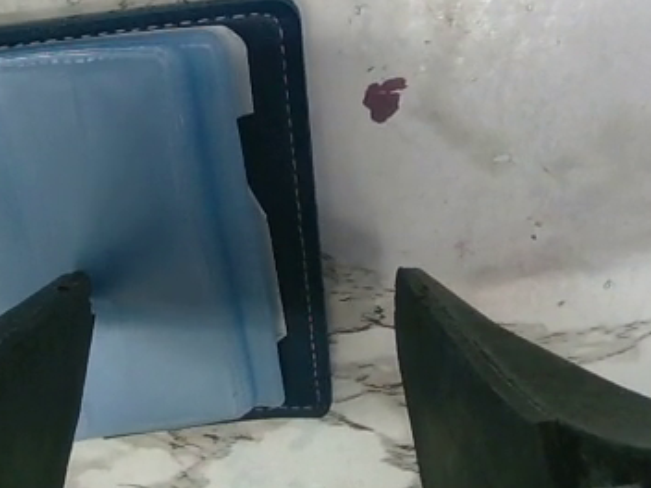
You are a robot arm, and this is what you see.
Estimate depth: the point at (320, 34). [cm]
Around 13.2 cm.
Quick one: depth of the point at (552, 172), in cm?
Around 15.5 cm.
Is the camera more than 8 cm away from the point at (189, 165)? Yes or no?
Yes.
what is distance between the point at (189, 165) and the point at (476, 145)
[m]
Around 0.058 m.
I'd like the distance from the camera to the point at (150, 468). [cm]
Around 19.3 cm.
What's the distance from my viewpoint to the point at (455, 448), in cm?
Around 10.4 cm.
